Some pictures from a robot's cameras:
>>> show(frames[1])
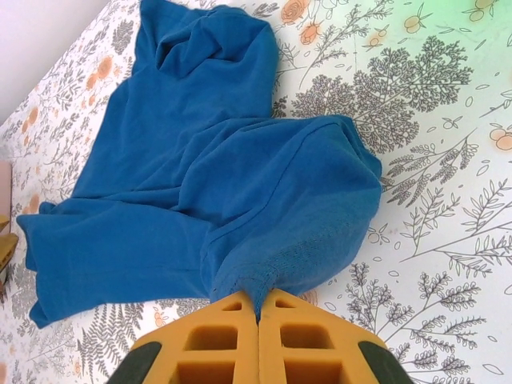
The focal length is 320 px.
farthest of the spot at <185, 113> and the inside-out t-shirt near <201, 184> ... spot at <185, 113>
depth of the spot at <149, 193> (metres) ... 0.364
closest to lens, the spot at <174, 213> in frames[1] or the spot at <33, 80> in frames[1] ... spot at <174, 213> in frames[1]
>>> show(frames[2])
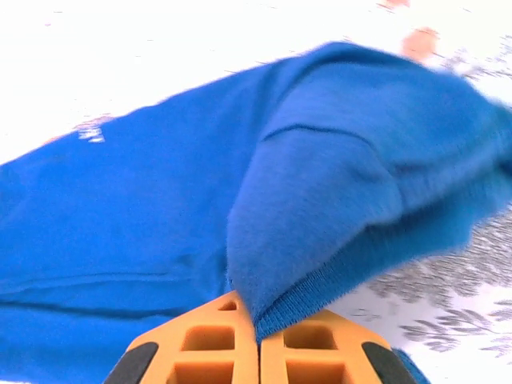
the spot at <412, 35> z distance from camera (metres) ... 0.185
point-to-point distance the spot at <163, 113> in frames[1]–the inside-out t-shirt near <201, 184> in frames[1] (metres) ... 0.140
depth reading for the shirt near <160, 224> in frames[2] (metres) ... 0.251
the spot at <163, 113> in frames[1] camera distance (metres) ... 0.388
